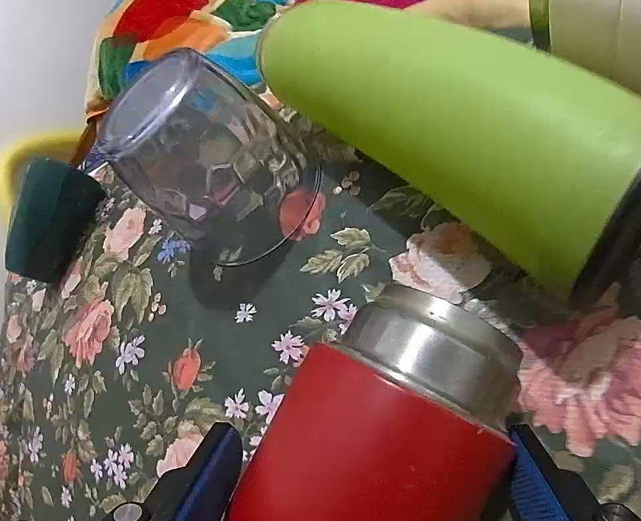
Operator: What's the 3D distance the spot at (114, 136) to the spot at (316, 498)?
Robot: approx. 14.2 cm
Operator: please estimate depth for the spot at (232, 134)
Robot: approx. 15.2 cm
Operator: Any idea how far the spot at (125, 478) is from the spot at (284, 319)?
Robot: approx. 12.1 cm
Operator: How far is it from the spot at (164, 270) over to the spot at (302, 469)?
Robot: approx. 16.7 cm
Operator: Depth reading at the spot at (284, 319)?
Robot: approx. 16.7 cm
